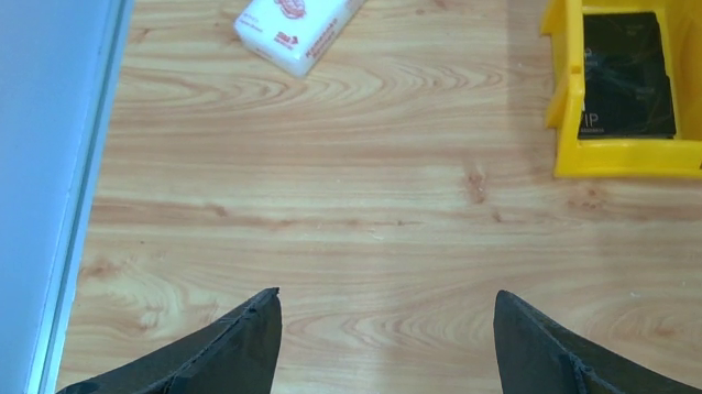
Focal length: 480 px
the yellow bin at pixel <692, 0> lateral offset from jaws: 23.3 cm to the right
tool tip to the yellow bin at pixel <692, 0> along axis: 29.5 cm
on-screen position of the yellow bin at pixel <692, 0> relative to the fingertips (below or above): above
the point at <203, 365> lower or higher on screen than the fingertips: lower
